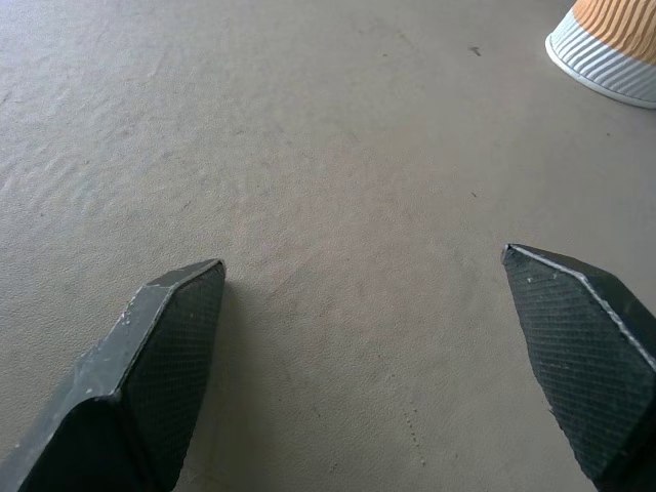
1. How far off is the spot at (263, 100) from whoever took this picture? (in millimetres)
148
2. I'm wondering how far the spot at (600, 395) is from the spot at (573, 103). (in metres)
0.181
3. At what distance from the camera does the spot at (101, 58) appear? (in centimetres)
14.7
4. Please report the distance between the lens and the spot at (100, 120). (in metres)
0.128
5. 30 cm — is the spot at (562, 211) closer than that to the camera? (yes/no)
Yes.
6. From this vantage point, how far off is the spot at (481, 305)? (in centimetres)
11.3
